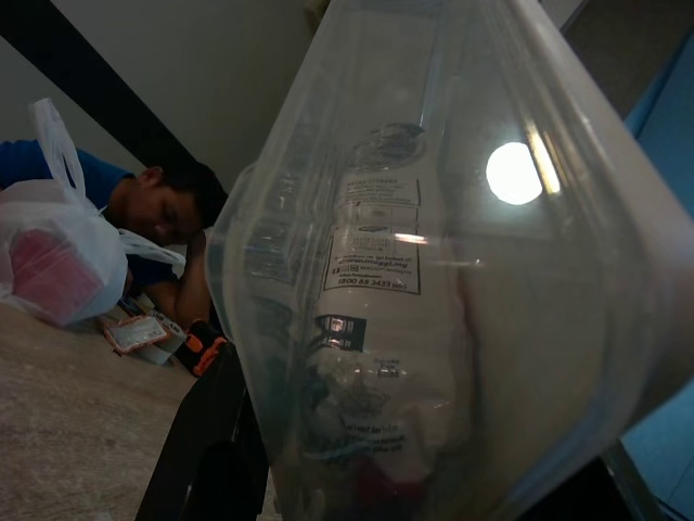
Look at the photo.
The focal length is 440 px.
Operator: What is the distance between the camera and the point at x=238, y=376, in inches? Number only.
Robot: 2.9
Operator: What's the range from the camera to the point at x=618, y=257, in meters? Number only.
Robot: 0.092
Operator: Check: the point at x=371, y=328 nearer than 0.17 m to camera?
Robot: Yes.
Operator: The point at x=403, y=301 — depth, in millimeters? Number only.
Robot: 90
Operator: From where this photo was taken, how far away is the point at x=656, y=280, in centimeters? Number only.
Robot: 9.1
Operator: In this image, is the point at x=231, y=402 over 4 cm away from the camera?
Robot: Yes.
